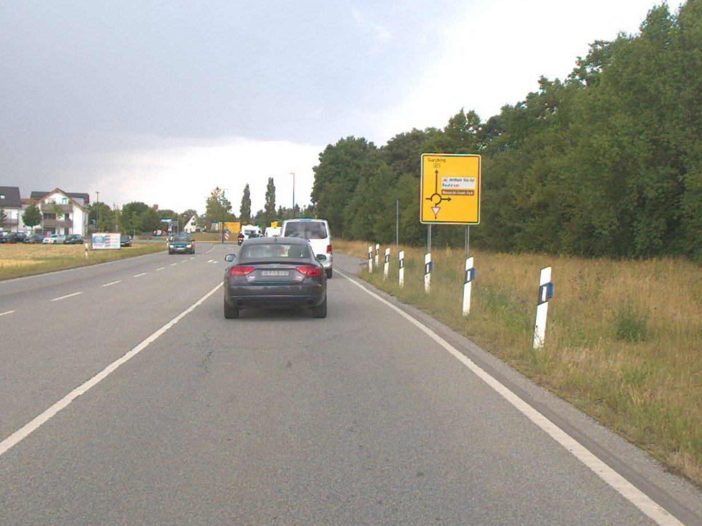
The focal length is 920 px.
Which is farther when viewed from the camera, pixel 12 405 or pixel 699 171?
pixel 699 171

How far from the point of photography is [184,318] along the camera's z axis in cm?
1624

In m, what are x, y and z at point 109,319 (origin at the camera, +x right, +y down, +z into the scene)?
(-4.32, 0.96, 16.41)

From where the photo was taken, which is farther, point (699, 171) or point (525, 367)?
point (699, 171)

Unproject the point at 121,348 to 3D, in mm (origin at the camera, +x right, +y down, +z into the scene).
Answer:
(-3019, 1078, 12087)

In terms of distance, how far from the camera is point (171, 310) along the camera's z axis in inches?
714

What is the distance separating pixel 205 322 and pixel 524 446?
963 cm

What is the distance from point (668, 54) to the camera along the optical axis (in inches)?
1306

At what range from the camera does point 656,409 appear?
26.0 feet

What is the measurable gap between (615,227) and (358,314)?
20606 mm

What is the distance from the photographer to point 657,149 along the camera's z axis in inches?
1513

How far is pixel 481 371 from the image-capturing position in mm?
10242

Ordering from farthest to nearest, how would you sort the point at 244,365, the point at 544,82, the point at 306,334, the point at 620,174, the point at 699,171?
1. the point at 544,82
2. the point at 620,174
3. the point at 699,171
4. the point at 306,334
5. the point at 244,365

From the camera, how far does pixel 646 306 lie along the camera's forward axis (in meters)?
16.1

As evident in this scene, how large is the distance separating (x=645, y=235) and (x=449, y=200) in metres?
8.99

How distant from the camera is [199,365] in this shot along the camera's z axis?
10.6m

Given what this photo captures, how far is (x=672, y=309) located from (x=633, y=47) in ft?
72.6

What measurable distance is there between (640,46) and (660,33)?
2.05 m

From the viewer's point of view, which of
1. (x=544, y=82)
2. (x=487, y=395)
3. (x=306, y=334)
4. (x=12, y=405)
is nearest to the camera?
(x=12, y=405)

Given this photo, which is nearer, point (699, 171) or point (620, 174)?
point (699, 171)

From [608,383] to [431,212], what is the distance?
3151cm

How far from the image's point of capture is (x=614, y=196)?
35975mm

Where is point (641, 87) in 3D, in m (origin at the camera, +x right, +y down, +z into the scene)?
(10.69, -6.16, 33.83)
